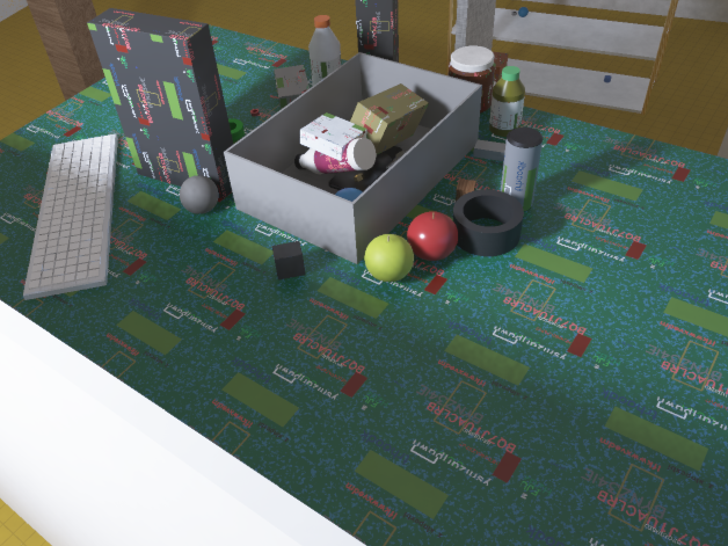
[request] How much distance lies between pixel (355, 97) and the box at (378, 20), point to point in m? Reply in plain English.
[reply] 0.15 metres or so.
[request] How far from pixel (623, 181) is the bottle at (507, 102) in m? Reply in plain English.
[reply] The distance is about 0.24 metres.
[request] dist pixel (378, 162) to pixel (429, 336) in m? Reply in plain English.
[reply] Around 0.36 metres.
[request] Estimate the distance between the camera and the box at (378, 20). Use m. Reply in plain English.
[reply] 1.31 metres.
